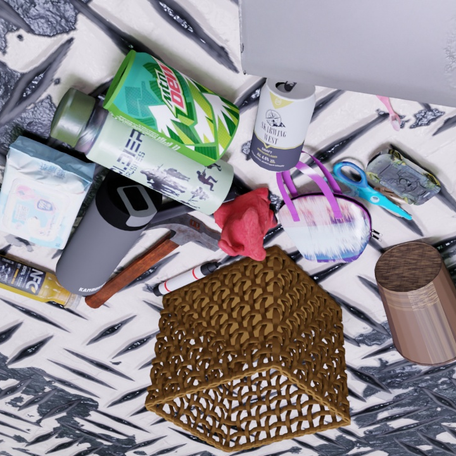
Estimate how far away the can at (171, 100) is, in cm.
68.3
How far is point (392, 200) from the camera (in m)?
0.807
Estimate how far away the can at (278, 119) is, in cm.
69.7
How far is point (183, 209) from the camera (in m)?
0.831
